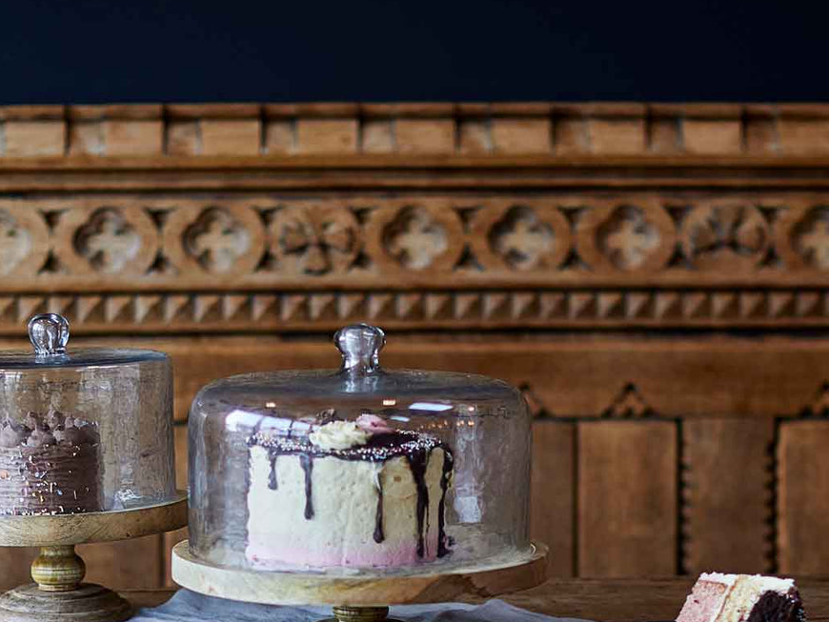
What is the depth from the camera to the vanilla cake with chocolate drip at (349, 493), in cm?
231.6
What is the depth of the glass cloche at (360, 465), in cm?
241.2
